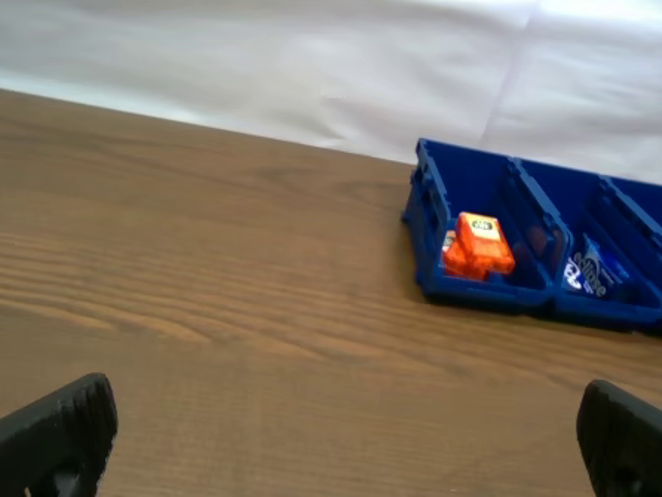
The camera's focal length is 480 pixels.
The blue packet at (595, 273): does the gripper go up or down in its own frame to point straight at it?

Down.

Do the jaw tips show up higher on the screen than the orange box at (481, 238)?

No.

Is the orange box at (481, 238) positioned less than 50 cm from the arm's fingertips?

Yes.

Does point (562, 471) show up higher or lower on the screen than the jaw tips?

Lower.

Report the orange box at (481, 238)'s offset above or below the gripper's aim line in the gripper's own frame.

11.6 cm down.

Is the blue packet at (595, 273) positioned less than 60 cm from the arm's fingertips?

Yes.

